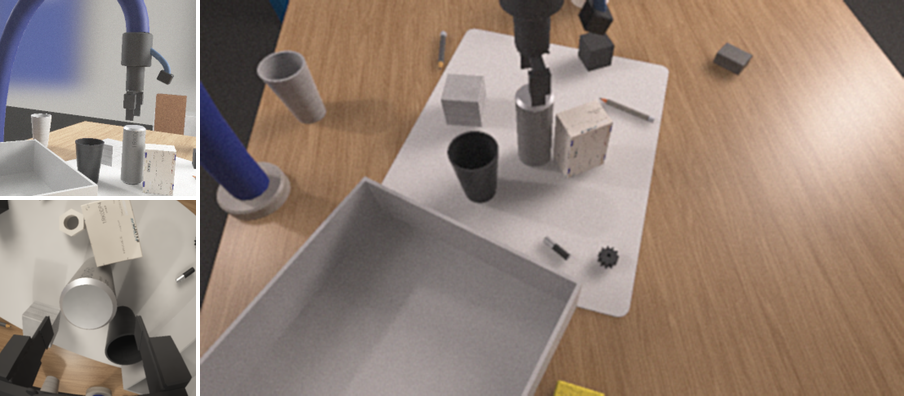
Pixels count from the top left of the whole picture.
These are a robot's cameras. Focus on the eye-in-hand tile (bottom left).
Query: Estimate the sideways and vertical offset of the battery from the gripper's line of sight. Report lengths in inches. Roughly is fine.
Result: right: 6 inches / up: 0 inches
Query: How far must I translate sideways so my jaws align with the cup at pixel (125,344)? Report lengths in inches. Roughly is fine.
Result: right: 2 inches
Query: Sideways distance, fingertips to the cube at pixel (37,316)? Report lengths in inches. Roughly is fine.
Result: left: 4 inches
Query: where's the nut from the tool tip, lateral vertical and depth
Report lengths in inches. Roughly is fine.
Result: left: 2 inches / up: 4 inches / forward: 6 inches
